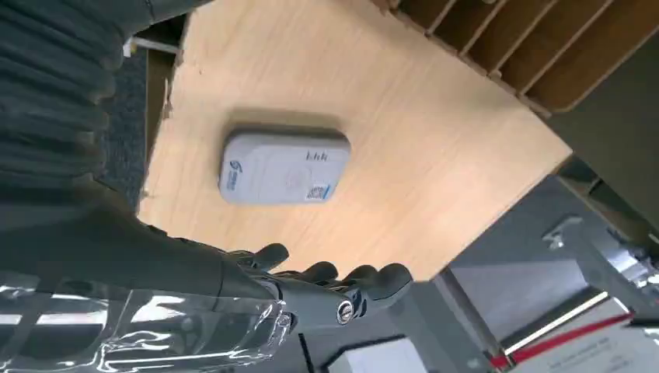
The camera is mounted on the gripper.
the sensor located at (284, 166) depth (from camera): 32.7cm
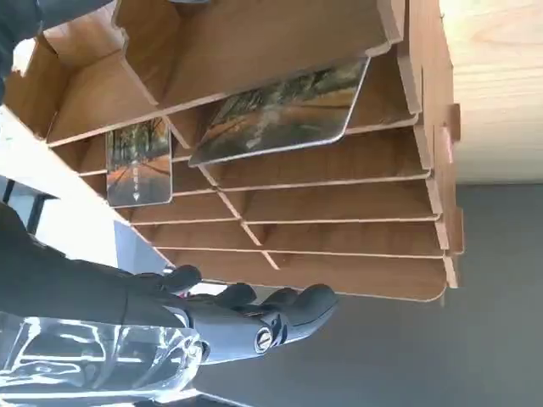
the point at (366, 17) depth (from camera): 11.6cm
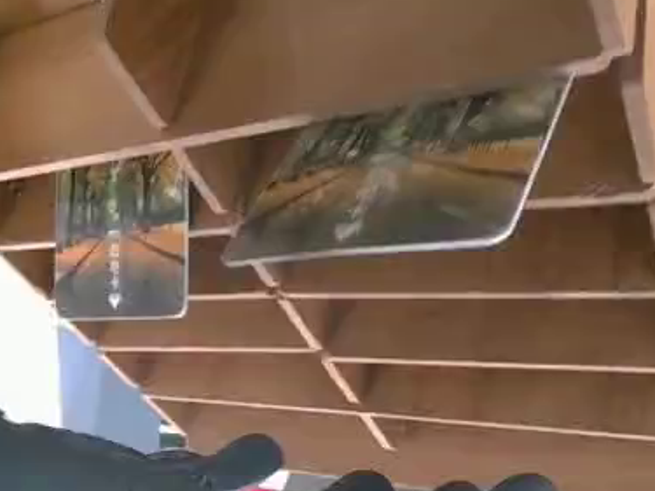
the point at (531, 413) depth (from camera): 19.8cm
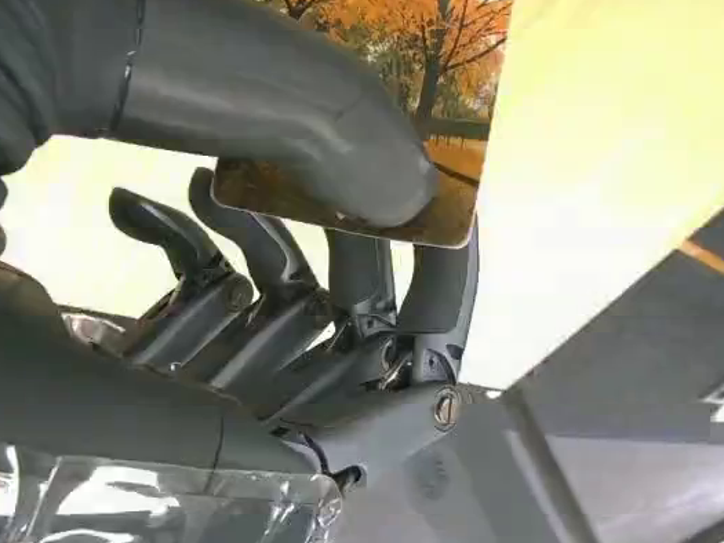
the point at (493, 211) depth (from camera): 40.5cm
